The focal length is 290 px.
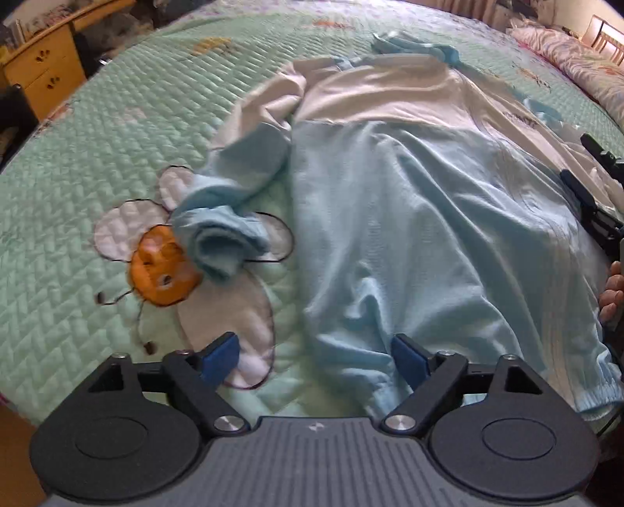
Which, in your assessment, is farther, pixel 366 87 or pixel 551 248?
pixel 366 87

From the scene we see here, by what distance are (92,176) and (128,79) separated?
0.959 ft

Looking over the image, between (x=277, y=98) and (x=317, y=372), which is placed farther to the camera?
(x=277, y=98)

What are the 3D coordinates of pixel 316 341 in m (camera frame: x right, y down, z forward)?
(0.000, 0.041, 0.159)

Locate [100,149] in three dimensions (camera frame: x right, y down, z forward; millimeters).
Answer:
(-252, -140, 252)

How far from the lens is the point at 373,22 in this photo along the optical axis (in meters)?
0.577

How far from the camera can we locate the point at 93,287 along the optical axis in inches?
6.50

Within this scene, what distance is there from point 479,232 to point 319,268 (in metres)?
0.123

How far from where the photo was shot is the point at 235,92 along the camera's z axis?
0.308 m

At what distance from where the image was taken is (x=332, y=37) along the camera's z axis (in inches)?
17.61

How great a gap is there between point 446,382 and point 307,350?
0.308 feet

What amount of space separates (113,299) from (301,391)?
137 mm

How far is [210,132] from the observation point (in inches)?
10.29

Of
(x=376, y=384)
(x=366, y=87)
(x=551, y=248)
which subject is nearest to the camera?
(x=376, y=384)

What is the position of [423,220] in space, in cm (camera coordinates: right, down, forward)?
(7.8, -3.5, 19.9)

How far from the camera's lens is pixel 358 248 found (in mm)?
190

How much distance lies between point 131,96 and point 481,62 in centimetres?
74.4

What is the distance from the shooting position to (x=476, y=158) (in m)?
0.244

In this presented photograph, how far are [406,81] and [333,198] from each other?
260mm

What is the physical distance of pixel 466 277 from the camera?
17.7 cm

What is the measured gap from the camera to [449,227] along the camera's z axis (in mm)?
197

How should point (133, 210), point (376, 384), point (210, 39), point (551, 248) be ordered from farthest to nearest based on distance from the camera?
point (210, 39), point (133, 210), point (551, 248), point (376, 384)

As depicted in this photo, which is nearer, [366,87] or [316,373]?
[316,373]
